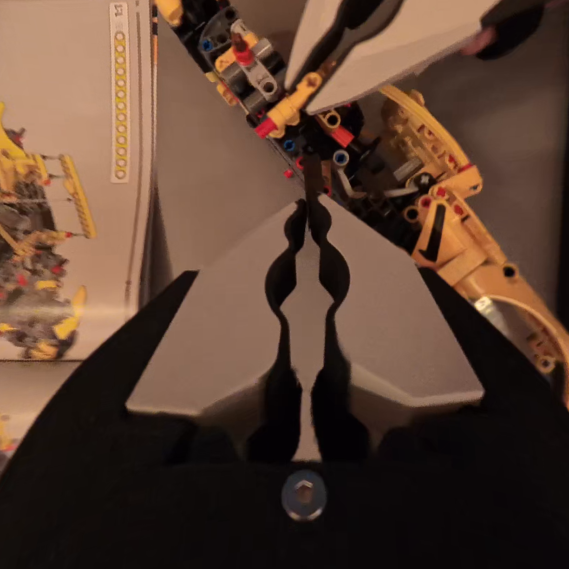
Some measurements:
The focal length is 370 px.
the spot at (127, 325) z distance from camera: 0.085 m
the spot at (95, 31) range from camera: 0.252 m
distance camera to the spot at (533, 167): 0.238 m
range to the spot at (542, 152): 0.236 m
